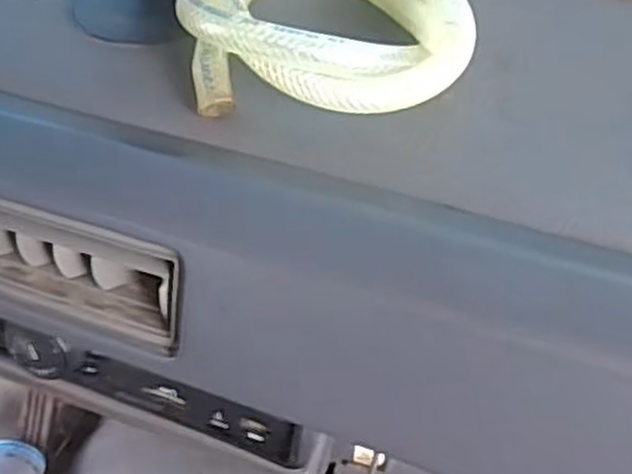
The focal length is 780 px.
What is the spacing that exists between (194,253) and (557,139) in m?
0.13

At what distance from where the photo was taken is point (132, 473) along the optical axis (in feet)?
2.88

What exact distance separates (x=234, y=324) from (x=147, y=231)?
4.1cm

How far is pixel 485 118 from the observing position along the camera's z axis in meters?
0.28

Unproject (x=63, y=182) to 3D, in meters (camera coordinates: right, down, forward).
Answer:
(-0.086, -0.019, 0.265)

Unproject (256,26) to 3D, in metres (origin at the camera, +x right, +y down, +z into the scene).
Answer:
(-0.020, -0.070, 0.254)

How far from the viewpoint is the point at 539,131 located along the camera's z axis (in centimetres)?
27.2

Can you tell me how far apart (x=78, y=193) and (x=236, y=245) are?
61mm

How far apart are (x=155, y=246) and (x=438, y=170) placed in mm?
97

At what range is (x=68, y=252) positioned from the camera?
0.897ft

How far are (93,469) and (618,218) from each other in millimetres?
754

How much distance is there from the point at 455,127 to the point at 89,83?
139 mm

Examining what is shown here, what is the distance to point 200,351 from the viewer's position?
0.860ft

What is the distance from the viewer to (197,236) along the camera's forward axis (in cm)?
24.7

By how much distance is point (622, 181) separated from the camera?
0.26 meters

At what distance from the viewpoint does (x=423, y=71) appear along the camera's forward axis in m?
0.27

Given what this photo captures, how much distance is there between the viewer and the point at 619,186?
0.26m

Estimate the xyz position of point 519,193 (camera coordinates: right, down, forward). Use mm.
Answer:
(67, -15, 259)
